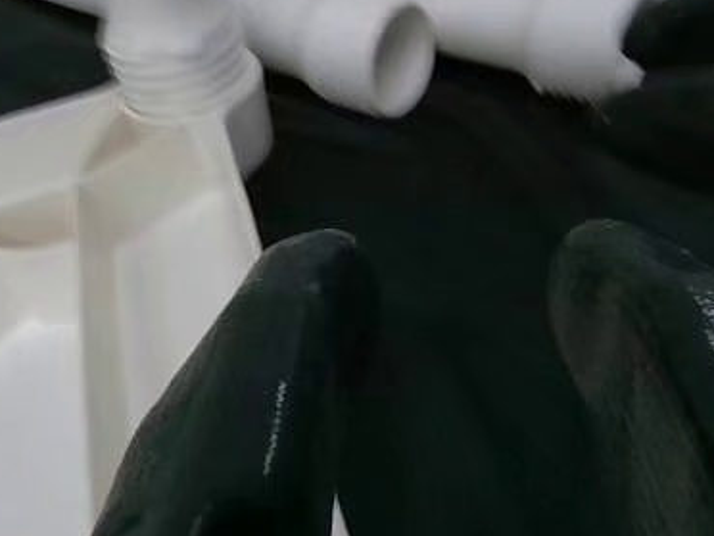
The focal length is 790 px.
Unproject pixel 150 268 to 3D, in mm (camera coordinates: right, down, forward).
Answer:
(-66, 0, 251)

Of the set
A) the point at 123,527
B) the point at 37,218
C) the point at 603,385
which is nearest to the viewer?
the point at 123,527

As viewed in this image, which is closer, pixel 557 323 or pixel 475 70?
pixel 557 323

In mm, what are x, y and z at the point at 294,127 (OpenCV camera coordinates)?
(-26, -58, 316)

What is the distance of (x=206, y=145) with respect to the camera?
26.8 cm

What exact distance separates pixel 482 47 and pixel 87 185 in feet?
0.529

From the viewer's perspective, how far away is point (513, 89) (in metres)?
0.308

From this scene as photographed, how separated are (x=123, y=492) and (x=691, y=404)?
4.6cm

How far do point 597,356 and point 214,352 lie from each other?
4.1 centimetres

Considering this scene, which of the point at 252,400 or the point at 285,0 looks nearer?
the point at 252,400

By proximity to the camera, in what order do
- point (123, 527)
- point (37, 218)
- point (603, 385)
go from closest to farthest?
point (123, 527)
point (603, 385)
point (37, 218)

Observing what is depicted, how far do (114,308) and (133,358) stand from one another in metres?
0.021

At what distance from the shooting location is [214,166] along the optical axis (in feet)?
0.871

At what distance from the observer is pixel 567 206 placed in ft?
0.855

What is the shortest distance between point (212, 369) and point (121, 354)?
17.0 cm

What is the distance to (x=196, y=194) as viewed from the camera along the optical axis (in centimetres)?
26.6

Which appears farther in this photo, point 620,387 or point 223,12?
point 223,12

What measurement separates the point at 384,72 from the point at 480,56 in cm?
4.2

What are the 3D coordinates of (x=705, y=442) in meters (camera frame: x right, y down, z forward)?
(0.027, 0.014, 0.060)

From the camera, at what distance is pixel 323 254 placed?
0.287 ft

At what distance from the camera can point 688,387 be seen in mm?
63

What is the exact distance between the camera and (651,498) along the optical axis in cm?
6.9

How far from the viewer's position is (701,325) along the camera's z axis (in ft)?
0.218
